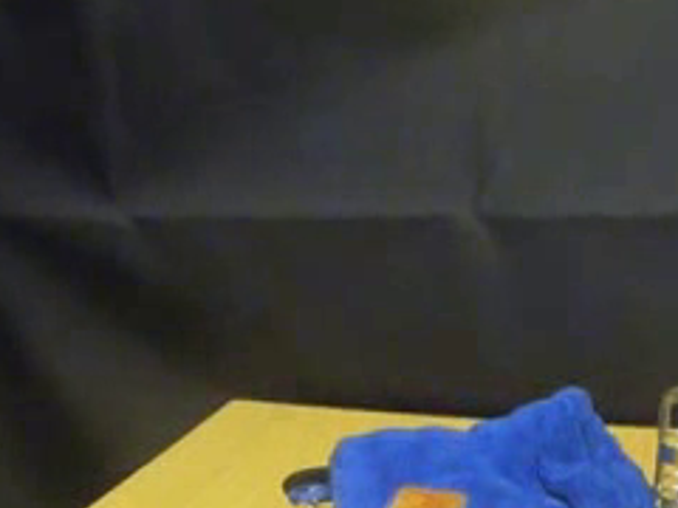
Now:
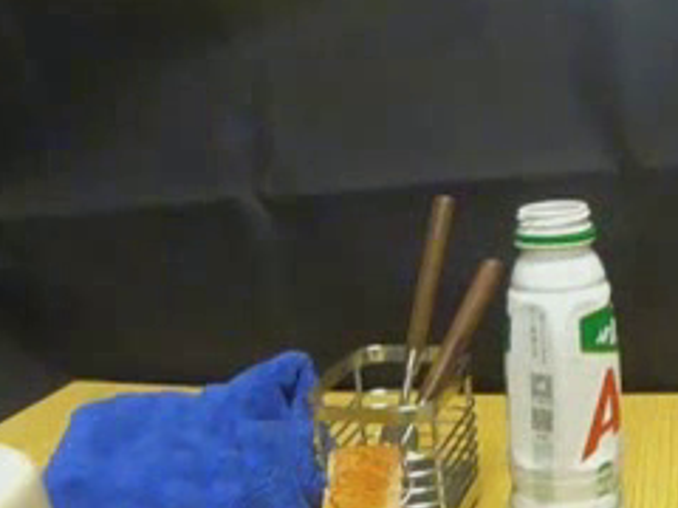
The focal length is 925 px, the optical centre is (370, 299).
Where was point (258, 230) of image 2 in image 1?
[471, 250]
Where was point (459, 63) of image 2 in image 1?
out of view
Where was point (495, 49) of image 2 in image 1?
out of view
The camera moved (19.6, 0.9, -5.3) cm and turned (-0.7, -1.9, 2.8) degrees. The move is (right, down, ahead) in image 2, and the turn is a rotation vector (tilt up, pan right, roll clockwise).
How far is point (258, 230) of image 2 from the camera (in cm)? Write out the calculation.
Match in image 1: (471, 250)
Lens distortion: too large to triangulate
Estimated depth ≈ 77.8 cm
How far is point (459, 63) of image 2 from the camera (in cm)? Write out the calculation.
Match in image 1: out of view, so can't triangulate
Estimated depth ≈ 68.9 cm
